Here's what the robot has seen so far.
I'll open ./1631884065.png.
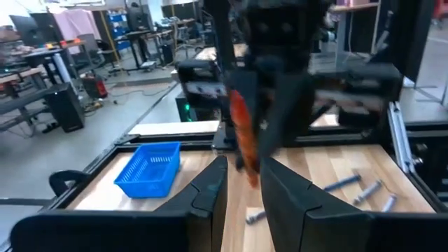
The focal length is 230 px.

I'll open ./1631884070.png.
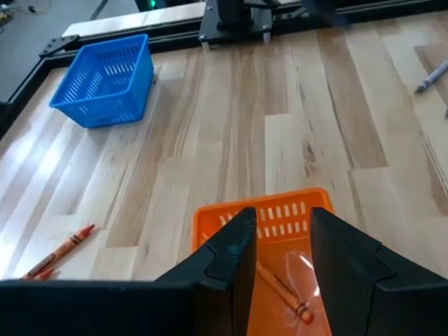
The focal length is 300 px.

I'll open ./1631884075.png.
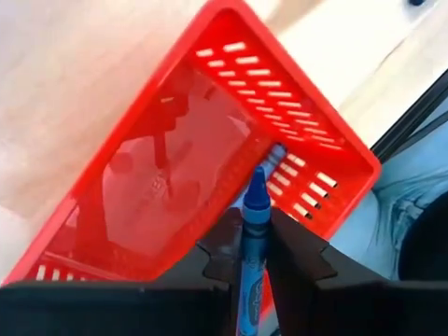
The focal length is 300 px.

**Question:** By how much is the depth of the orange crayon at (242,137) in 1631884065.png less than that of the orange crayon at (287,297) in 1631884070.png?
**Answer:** 0.118 m

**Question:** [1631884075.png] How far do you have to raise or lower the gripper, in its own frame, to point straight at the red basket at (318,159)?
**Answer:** Up by 0.005 m

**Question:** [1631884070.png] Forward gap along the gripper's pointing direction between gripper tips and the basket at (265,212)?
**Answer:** ~0.138 m

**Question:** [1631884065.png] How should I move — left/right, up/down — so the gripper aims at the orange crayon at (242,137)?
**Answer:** Left by 0.000 m, then up by 0.004 m

